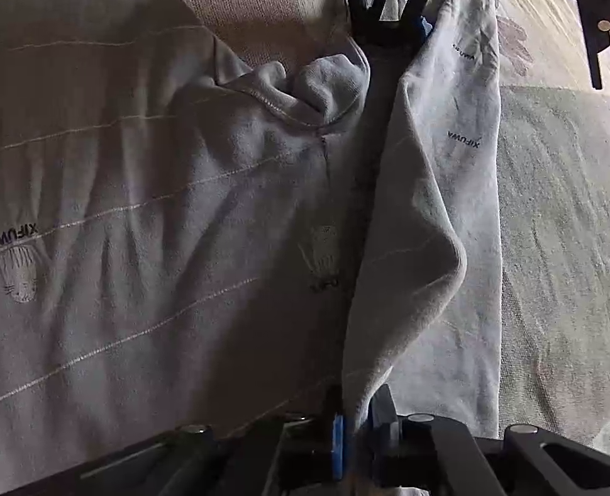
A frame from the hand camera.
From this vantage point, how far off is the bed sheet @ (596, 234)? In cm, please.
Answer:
28.4
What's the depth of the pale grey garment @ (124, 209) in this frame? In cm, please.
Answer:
15.5
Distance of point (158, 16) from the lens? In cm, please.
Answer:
18.1
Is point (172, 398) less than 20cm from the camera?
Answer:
Yes
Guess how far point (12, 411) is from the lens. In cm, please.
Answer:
12.1
